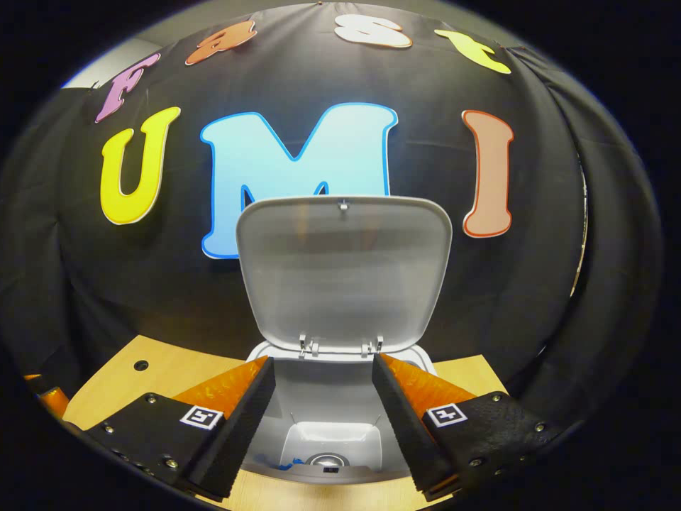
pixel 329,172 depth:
13 in
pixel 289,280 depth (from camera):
8 in
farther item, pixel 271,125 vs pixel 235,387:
pixel 271,125
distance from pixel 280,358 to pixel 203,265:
11 in
